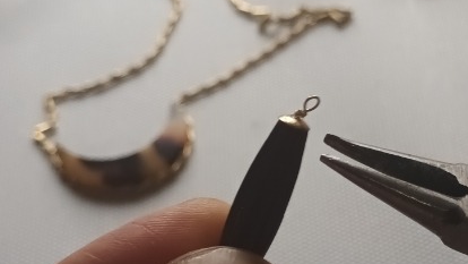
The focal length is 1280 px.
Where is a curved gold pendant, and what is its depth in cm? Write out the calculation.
Pixel: (129, 165)
Opposite edges: (63, 180), (191, 148)
Apparent size = sqrt((191 - 63)^2 + (180 - 148)^2) = 132 px
True size: about 3.8 cm
Distance = focal length * true size / apparent size = 1280 * 3.8 / 132 = 36.8 cm
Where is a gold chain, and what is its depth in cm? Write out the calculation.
Pixel: (174, 18)
Opposite edges: (45, 95), (346, 9)
Apparent size = sqrt((346 - 45)^2 + (95 - 9)^2) = 313 px
True size: about 10.1 cm
Distance = focal length * true size / apparent size = 1280 * 10.1 / 313 = 41.3 cm
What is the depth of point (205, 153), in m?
0.381
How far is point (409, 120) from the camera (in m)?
0.385
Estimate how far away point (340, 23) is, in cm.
41.1
